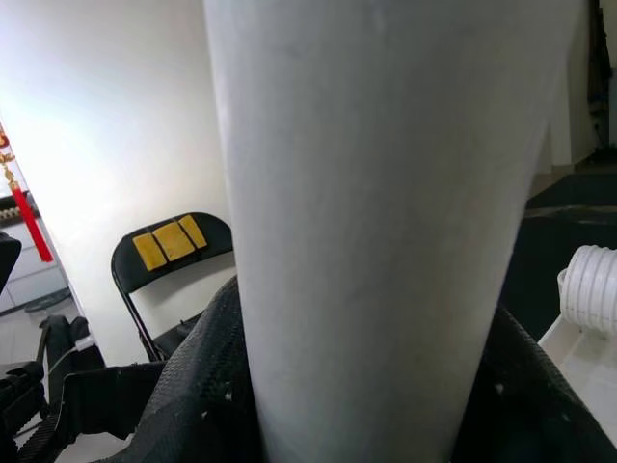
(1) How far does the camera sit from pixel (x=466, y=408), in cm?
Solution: 6.2 cm.
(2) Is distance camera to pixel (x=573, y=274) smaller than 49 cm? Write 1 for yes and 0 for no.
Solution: 1
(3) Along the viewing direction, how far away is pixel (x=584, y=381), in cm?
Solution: 27.4 cm.
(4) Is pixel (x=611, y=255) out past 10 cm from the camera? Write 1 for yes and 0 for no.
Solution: 1
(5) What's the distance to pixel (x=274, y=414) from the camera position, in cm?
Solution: 5.8 cm.
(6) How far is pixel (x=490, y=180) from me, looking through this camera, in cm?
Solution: 5.0 cm.
